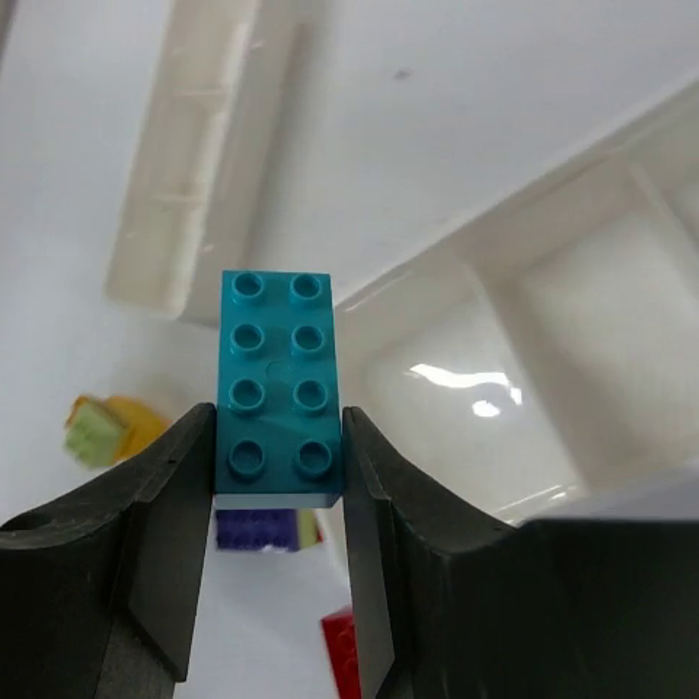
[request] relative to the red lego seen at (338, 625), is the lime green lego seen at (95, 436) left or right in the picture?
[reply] left
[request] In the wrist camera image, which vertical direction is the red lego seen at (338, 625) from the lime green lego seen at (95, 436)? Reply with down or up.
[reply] down
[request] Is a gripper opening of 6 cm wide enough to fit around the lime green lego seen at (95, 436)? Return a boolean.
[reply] true
